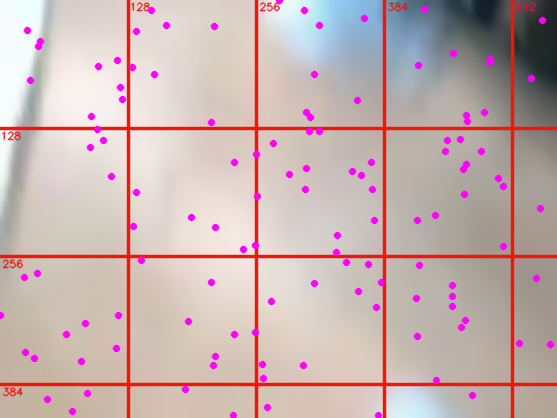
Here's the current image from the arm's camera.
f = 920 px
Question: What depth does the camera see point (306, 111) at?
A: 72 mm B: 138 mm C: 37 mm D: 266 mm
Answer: D

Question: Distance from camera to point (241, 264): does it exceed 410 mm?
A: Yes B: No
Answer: B

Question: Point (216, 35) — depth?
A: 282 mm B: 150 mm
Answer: A

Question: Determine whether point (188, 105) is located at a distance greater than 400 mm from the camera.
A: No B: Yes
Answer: A

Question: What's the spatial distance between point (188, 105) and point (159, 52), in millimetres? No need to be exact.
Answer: 19 mm

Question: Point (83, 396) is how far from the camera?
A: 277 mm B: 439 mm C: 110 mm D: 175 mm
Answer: A

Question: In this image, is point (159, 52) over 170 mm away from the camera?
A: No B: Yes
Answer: B

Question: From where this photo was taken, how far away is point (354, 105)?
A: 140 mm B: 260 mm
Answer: B

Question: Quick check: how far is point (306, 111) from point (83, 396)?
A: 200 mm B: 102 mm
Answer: B

